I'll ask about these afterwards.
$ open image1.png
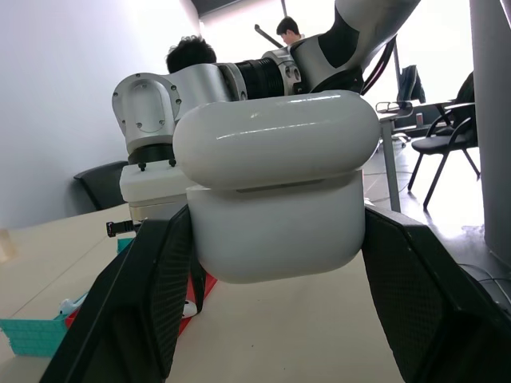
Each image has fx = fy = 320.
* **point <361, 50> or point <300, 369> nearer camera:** point <300, 369>
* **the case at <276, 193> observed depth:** 3.2in
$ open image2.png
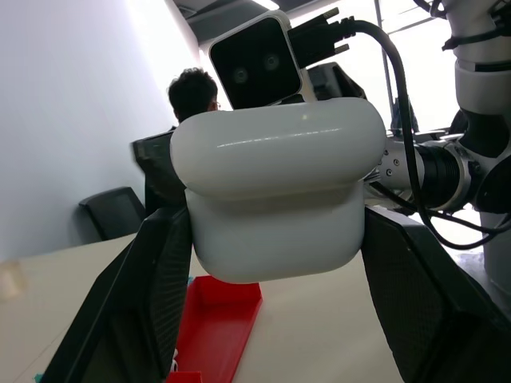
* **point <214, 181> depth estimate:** 2.9in
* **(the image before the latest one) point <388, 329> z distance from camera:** 3.0in
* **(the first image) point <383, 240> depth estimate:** 3.2in
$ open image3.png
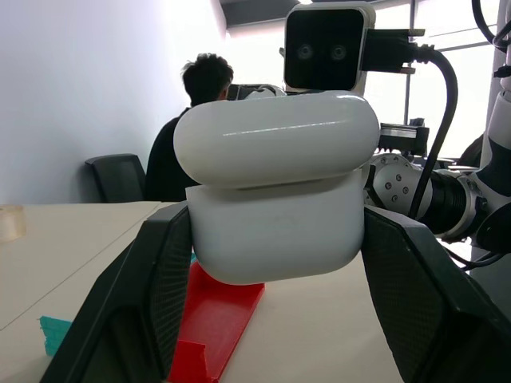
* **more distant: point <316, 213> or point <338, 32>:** point <338, 32>
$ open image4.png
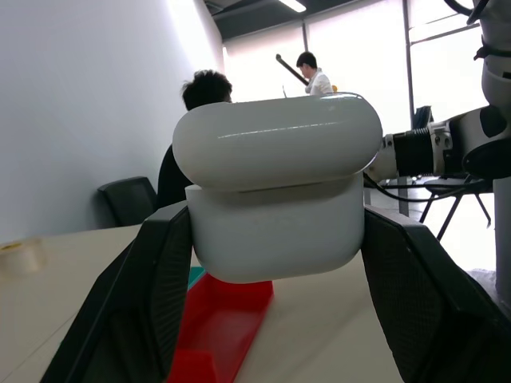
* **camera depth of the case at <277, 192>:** 3.3in
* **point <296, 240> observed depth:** 3.4in
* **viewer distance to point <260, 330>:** 13.6in
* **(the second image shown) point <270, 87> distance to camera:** 6.9in
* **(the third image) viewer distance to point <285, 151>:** 3.1in
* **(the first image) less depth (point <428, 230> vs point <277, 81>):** point <428, 230>
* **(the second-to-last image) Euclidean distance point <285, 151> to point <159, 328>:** 1.9in
